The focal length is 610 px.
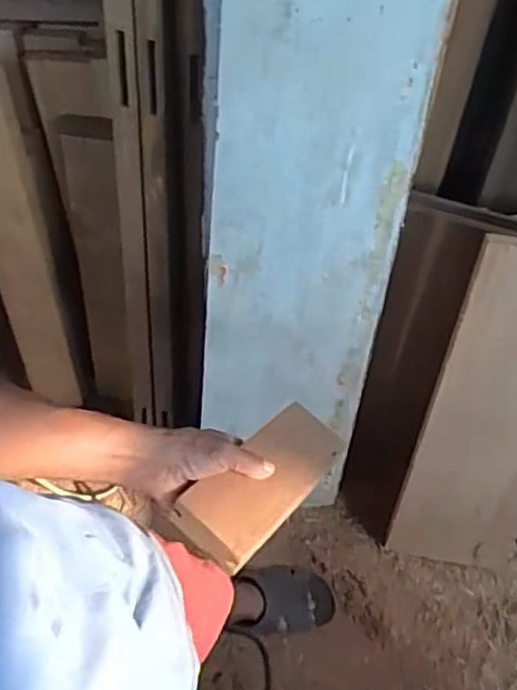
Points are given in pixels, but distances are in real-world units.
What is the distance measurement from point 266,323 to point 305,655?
2.381 ft

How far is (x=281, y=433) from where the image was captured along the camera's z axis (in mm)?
740

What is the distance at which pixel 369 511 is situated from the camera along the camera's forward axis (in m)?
1.35

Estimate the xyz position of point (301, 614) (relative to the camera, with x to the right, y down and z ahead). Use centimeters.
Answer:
(9.2, 52.1, 130.6)

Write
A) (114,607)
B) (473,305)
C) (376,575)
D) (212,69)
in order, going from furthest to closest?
(376,575) > (473,305) > (212,69) > (114,607)

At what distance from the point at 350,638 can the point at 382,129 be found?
3.371 feet

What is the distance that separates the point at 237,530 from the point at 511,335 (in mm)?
575

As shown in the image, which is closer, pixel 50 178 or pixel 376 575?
pixel 50 178

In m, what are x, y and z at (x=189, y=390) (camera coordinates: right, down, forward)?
(-0.127, 0.079, 1.236)

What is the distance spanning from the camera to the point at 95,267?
1169 millimetres

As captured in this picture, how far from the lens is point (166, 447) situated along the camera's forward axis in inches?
25.00

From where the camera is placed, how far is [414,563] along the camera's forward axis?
1.36 meters

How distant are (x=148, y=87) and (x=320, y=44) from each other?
0.25 meters

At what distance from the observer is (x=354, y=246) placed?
91.1 centimetres

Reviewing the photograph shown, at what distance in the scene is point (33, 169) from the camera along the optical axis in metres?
1.08

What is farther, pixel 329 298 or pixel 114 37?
pixel 329 298

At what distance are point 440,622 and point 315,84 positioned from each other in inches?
43.62

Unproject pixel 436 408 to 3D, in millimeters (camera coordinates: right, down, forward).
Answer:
(324, 110, 1111)

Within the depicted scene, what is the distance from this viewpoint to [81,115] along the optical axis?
1.01m

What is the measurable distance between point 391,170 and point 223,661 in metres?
1.03

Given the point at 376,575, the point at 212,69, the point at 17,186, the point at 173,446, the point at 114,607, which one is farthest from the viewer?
the point at 376,575

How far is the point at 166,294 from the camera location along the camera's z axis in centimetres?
112.3

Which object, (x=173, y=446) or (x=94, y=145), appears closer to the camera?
(x=173, y=446)
